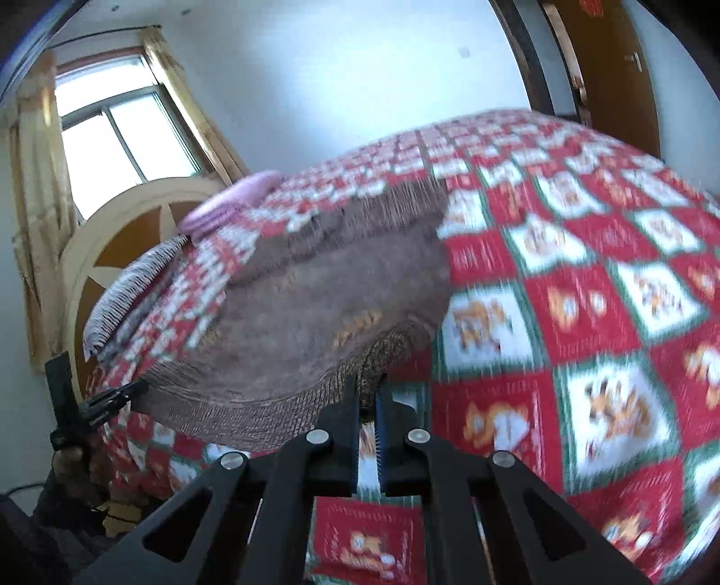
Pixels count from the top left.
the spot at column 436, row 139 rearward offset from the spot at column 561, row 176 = 0.47 meters
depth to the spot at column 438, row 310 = 0.24 meters
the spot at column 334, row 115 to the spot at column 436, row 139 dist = 1.47 meters
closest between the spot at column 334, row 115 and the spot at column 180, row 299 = the spot at column 180, row 299
